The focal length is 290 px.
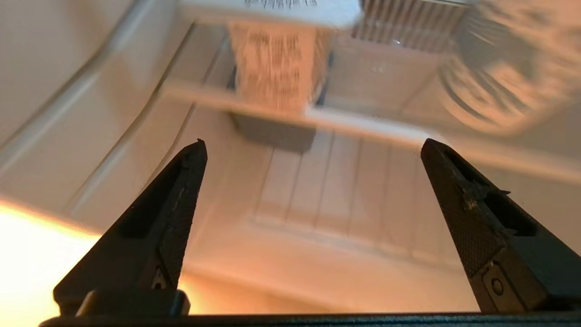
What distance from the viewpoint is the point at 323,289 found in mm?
270

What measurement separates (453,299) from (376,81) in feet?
0.732

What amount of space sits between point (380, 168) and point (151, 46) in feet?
0.788

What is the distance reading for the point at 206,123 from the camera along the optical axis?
0.842ft

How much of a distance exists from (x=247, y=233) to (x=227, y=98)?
0.515ft

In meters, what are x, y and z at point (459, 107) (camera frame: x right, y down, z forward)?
(0.091, -0.031, 0.160)

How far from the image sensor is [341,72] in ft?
1.055

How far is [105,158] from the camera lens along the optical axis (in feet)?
0.520

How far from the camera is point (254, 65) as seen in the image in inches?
5.95

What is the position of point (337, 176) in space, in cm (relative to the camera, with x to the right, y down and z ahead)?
(4.8, 1.2, 31.3)

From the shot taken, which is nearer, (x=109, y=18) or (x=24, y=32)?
(x=24, y=32)

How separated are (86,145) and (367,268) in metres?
0.240

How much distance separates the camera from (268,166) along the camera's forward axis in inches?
12.58

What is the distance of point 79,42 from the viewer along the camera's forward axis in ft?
0.404

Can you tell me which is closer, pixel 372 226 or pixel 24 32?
pixel 24 32

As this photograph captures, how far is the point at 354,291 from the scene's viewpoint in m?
0.268

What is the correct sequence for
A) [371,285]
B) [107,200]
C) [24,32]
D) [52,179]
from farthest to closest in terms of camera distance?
[371,285]
[107,200]
[52,179]
[24,32]

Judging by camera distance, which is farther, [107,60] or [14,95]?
[107,60]

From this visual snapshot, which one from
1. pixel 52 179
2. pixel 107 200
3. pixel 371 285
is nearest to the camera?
pixel 52 179

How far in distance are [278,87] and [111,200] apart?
0.386 feet

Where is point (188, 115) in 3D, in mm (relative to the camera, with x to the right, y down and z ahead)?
(-77, -37, 221)

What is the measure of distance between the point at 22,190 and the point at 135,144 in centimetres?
6.2

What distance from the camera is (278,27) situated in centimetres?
13.0
